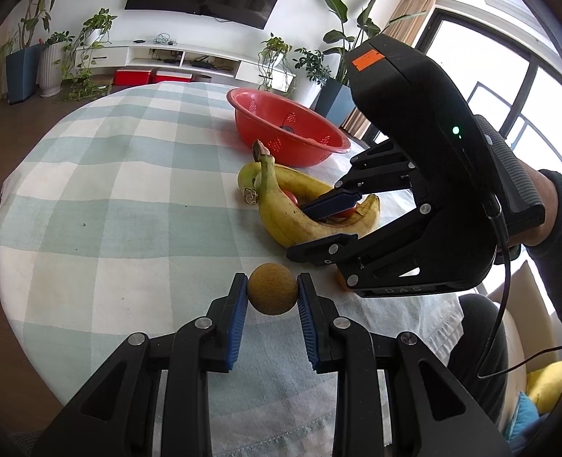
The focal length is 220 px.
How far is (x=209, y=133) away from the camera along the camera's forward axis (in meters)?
0.29

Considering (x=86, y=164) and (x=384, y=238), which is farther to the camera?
(x=86, y=164)

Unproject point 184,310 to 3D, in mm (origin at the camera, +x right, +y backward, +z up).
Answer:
(-61, -128, -53)

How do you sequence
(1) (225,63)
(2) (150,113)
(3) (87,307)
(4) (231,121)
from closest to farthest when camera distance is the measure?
(3) (87,307) → (2) (150,113) → (4) (231,121) → (1) (225,63)

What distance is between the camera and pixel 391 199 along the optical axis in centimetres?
39.4

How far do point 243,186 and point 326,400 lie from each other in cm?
19.0

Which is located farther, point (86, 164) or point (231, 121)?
point (231, 121)

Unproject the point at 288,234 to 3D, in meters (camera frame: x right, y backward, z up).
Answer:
(0.006, -0.184, -0.005)

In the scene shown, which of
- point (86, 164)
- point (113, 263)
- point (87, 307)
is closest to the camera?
point (87, 307)

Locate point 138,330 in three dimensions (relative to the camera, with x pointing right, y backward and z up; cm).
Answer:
(-8.5, -10.5, -6.2)

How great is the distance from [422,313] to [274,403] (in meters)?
0.20

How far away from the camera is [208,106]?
0.36 metres

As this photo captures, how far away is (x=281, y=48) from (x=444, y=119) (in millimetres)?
2164

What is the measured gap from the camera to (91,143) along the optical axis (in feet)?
0.61

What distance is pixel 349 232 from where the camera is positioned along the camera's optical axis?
20.6 centimetres

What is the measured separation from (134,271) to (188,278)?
4.0cm

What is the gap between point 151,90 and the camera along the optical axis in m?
0.34

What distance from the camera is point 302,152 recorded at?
272mm

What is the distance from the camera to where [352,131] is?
8.243 feet

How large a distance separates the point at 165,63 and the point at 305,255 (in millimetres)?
2128

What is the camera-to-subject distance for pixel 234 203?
0.21 metres

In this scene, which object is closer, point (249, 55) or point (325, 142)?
point (325, 142)
